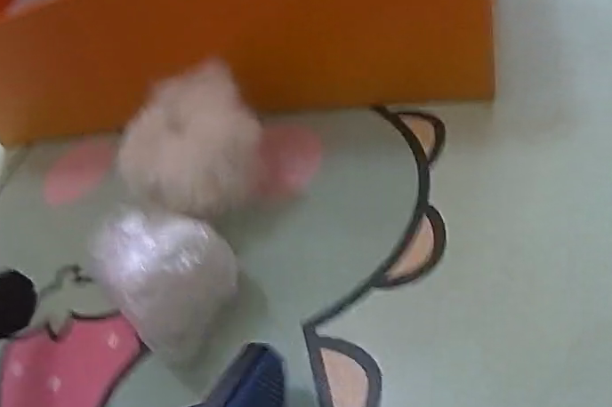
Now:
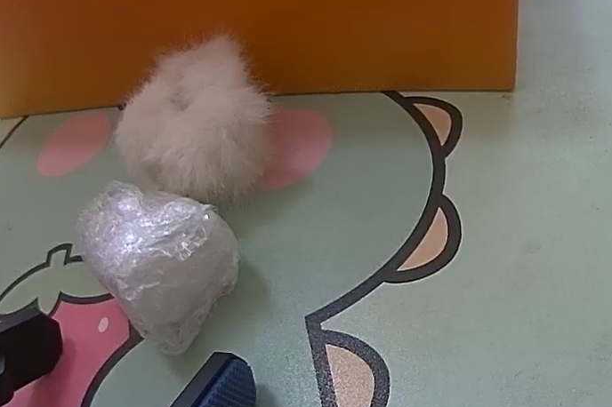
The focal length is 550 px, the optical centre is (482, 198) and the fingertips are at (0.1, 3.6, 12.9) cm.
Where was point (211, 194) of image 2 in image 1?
[209, 212]
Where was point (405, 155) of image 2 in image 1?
[391, 166]
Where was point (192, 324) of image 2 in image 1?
[196, 335]
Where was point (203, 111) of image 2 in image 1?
[199, 134]
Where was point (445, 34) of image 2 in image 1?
[423, 52]
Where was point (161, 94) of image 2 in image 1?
[158, 120]
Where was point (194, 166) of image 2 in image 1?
[193, 187]
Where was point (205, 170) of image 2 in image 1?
[203, 189]
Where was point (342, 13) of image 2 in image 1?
[324, 38]
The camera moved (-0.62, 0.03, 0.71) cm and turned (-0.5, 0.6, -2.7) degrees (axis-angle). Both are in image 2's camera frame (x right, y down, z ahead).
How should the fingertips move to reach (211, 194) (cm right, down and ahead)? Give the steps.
In image 1: (209, 212)
Lens distortion: too large to triangulate
Depth by eye ~ 12.5 cm
Right of the camera ~ -6.7 cm
Down from the camera ~ -0.1 cm
From the fingertips = (right, down, depth) - fingertips = (-6.7, -0.1, 12.5) - (0.1, 3.6, 12.9) = (-6.8, -3.7, -0.4) cm
Would the fingertips close on that exact spot? no
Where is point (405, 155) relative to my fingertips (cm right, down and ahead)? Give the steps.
In image 1: (391, 166)
Lens distortion: small
With the camera's turn undone = (391, 166) rotated by (0.5, -0.6, 2.7) degrees = (387, 157)
Shift in x = 387 - 405 = -18 px
Pixels from centre = 387 - 482 = -95 px
Depth = (focal length * move right - pixels from centre * move ahead) / shift = (550 * (-0.62) - (-95) * 0.71) / (-18) = (-341 - (-67.45)) / (-18) = -273.55 / (-18) = 15.2 cm
Right of the camera = (x - centre x) * depth / focal length = (405 - 482) * 15.2 / 550 = -2.1 cm
Down from the camera = (y - centre y) * depth / focal length = (155 - 198) * 15.2 / 550 = -1.2 cm
From the fingertips = (right, down, depth) - fingertips = (-2.1, -1.2, 15.2) - (0.1, 3.6, 12.9) = (-2.2, -4.8, 2.3) cm
Would the fingertips close on that exact spot? no
